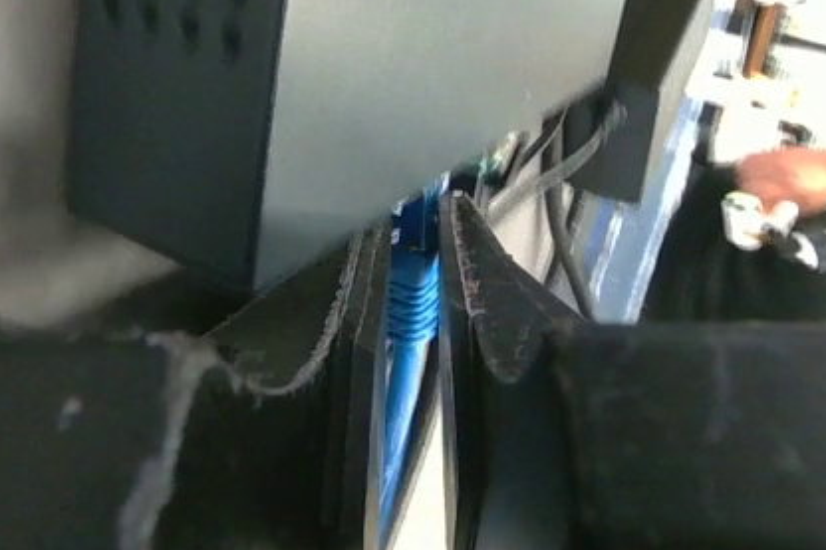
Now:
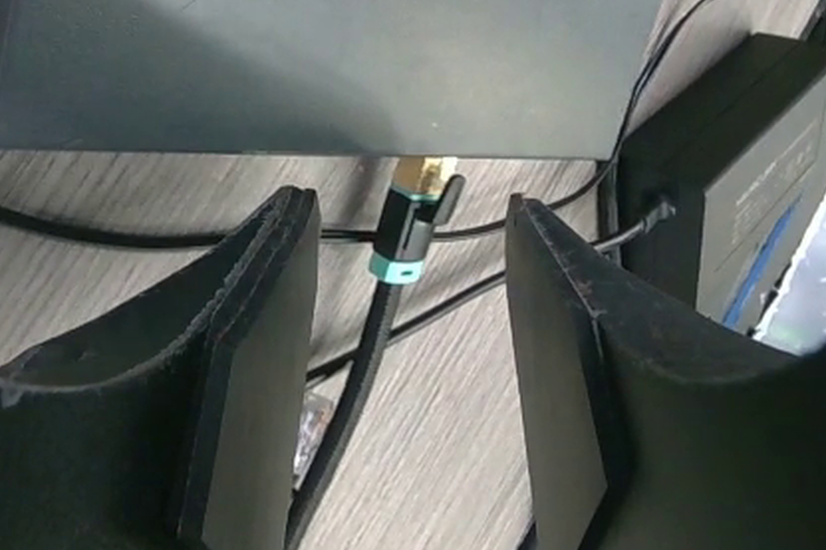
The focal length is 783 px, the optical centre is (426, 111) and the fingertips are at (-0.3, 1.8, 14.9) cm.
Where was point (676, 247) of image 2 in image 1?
[632, 146]
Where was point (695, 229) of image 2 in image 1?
[648, 124]
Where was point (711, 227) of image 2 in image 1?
[659, 118]
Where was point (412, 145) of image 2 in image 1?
[513, 123]
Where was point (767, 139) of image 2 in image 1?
[691, 26]
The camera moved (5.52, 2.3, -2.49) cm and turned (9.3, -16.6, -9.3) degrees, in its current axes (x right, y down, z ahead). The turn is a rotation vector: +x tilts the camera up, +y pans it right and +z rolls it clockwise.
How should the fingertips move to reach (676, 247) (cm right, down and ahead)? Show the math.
In image 1: (632, 146)
Lens distortion: small
With the camera's turn undone = (632, 146) rotated by (-9.3, 16.6, 9.3) degrees = (890, 348)
Shift in x = 890 - 676 = 214 px
Pixels from centre = 890 - 426 = 464 px
Depth = (focal length * move right - pixels from centre * move ahead) / shift = (783 * 5.52 - 464 * (-2.49)) / 214 = (4322.16 - (-1155.36)) / 214 = 5477.52 / 214 = 25.6 cm
Right of the camera = (x - centre x) * depth / focal length = (676 - 426) * 25.6 / 783 = 8.2 cm
Down from the camera = (y - centre y) * depth / focal length = (247 - 111) * 25.6 / 783 = 4.4 cm
From the fingertips = (right, down, depth) - fingertips = (8.2, 4.4, 25.6) - (-0.3, 1.8, 14.9) = (8.5, 2.6, 10.7) cm
Between the fingers? no
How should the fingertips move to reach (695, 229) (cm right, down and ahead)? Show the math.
In image 1: (648, 124)
Lens distortion: small
With the camera's turn undone = (648, 124) rotated by (-9.3, 16.6, 9.3) degrees = (914, 326)
Shift in x = 914 - 695 = 219 px
Pixels from centre = 914 - 426 = 488 px
Depth = (focal length * move right - pixels from centre * move ahead) / shift = (783 * 5.52 - 488 * (-2.49)) / 219 = (4322.16 - (-1215.12)) / 219 = 5537.28 / 219 = 25.3 cm
Right of the camera = (x - centre x) * depth / focal length = (695 - 426) * 25.3 / 783 = 8.7 cm
Down from the camera = (y - centre y) * depth / focal length = (229 - 111) * 25.3 / 783 = 3.8 cm
From the fingertips = (right, down, depth) - fingertips = (8.7, 3.8, 25.3) - (-0.3, 1.8, 14.9) = (9.0, 2.0, 10.4) cm
Between the fingers? no
